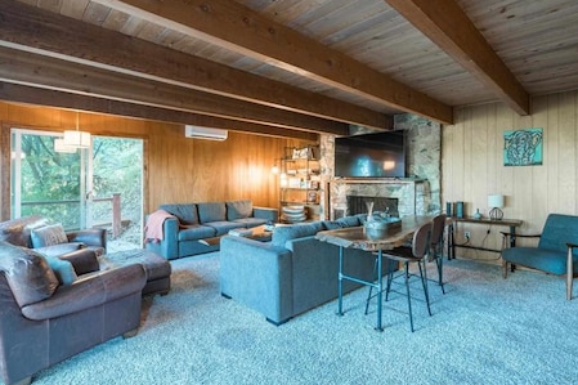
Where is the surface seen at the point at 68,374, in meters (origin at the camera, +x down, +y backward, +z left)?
(1.17, -2.00, 1.43)

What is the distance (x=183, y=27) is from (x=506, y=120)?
4.77m

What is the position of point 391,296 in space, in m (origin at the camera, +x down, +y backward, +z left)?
(1.10, -3.51, -1.07)

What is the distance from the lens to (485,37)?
274 cm

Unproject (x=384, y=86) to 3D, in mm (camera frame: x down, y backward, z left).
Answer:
(-1152, -3634, -1019)

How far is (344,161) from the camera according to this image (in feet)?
21.0

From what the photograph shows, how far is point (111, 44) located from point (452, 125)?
16.0ft

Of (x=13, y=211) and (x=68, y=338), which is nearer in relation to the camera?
(x=68, y=338)

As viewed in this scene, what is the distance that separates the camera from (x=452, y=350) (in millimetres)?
2455

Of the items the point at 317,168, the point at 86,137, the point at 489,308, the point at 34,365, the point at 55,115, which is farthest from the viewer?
the point at 317,168

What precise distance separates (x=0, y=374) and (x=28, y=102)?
2.83 meters

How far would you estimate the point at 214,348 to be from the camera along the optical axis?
92.8 inches

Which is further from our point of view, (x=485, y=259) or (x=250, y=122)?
(x=250, y=122)

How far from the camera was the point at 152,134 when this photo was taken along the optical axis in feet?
18.9

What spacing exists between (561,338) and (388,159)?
3.54 metres

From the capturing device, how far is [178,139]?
20.2 feet

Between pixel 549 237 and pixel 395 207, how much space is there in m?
2.16

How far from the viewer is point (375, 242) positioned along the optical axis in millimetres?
2586

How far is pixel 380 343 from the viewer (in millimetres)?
2532

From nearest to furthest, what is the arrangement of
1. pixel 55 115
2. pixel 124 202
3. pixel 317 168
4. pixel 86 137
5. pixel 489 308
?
pixel 489 308, pixel 86 137, pixel 55 115, pixel 124 202, pixel 317 168

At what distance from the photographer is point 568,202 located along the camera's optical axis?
445cm

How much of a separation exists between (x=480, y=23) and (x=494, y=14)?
130 millimetres

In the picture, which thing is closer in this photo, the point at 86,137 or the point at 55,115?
the point at 86,137
